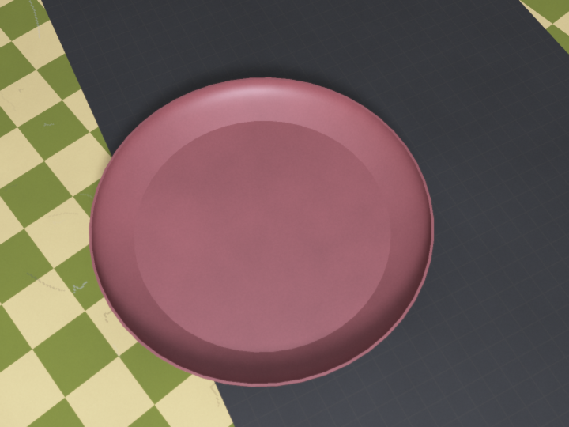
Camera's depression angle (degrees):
63°
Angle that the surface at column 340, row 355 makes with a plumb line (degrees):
54°
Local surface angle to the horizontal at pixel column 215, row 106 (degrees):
33°
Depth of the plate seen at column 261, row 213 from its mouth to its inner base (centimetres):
1.2cm
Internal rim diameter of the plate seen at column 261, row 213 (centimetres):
14.3cm
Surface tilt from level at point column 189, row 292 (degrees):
0°
